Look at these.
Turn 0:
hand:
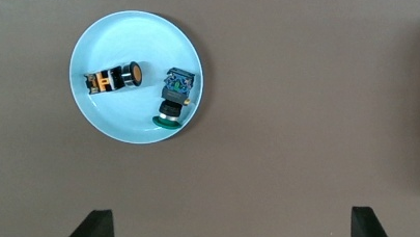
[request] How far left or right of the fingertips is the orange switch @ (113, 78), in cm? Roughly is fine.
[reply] left by 18 cm
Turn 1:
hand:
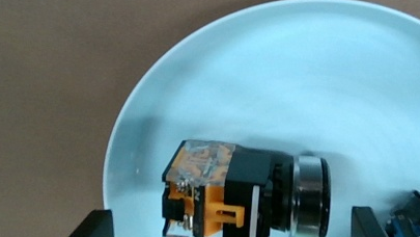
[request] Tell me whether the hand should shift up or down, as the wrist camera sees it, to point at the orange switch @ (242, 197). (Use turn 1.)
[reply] up
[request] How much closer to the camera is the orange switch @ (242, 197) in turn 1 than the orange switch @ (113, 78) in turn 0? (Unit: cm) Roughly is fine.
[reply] 37 cm
